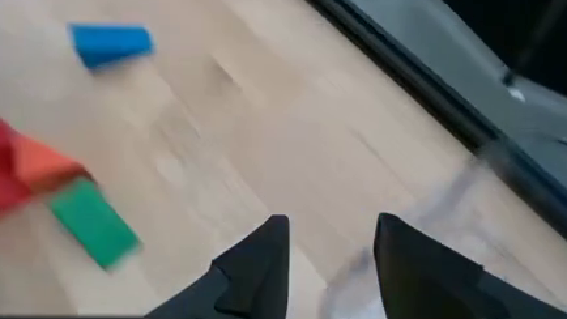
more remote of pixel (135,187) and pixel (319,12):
pixel (319,12)
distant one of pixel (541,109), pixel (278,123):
pixel (541,109)
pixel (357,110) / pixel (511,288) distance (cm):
29.2
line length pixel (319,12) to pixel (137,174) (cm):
22.5
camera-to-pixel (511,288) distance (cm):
6.7
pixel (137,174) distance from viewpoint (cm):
32.6
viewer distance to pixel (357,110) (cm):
35.1
